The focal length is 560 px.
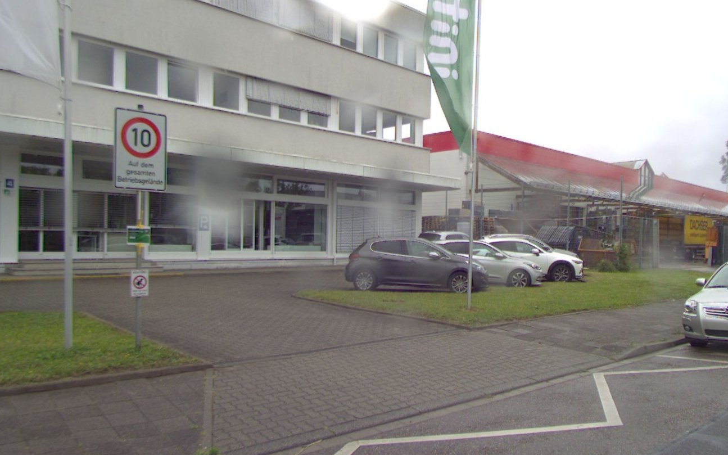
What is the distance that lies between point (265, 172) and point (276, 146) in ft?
3.61

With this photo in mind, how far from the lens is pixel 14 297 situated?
12124 millimetres

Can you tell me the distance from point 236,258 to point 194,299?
364 inches

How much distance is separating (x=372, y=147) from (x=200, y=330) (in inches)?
717

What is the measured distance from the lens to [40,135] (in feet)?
50.6

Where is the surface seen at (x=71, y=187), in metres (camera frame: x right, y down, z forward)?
(-3.35, -0.44, 6.53)

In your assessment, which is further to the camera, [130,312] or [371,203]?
[371,203]

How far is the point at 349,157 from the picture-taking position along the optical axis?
25.0m

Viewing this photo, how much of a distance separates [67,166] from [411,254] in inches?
375

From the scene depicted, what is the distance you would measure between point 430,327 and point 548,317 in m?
2.74

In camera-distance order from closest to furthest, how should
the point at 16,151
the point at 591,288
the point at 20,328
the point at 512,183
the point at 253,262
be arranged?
the point at 20,328 < the point at 591,288 < the point at 16,151 < the point at 253,262 < the point at 512,183

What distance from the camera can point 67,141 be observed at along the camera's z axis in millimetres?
6476

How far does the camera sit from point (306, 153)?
2348 centimetres

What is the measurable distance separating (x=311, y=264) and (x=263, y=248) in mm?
2115

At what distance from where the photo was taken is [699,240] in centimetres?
4646

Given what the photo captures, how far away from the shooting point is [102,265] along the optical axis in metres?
17.7

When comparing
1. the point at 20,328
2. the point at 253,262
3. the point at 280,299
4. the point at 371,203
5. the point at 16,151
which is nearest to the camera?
the point at 20,328

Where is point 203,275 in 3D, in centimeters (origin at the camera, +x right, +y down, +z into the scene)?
(-514, 149, 1809)

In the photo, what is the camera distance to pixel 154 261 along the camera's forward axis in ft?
63.4

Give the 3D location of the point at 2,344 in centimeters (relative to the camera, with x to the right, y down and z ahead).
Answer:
(-437, 136, 688)

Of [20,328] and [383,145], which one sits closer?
[20,328]

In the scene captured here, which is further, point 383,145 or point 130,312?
point 383,145

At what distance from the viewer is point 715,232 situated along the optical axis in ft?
134
